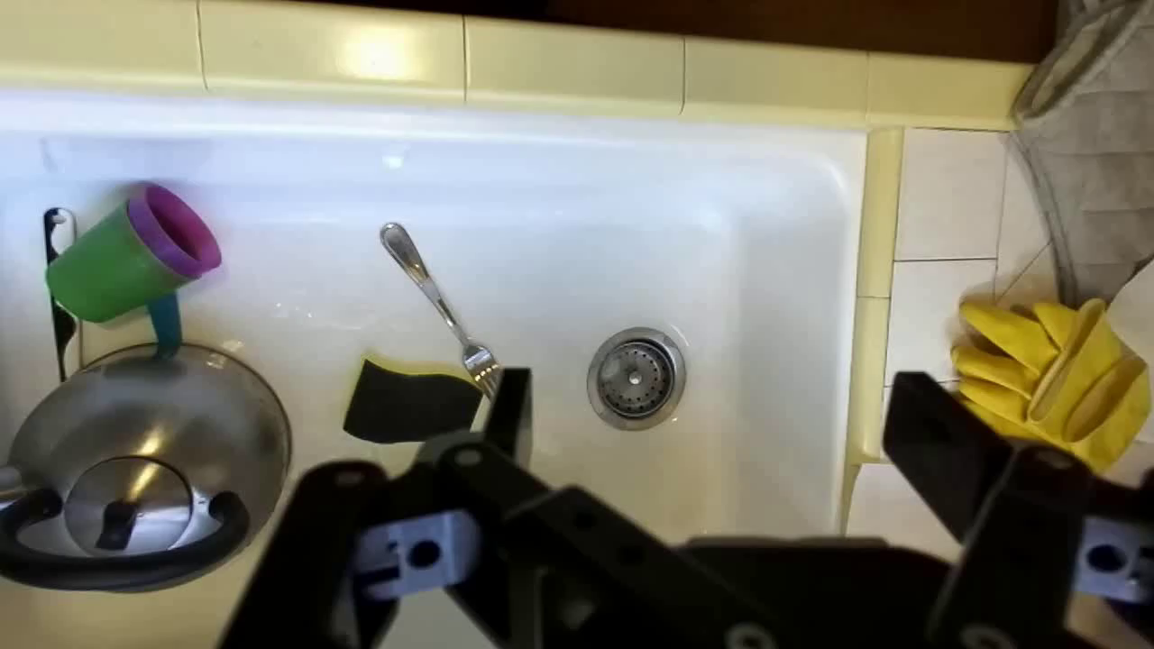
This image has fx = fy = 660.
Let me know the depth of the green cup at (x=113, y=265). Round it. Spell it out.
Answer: fifty centimetres
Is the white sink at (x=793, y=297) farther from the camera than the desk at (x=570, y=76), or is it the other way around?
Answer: the white sink
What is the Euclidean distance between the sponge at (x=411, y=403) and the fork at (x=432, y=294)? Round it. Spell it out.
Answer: eleven centimetres
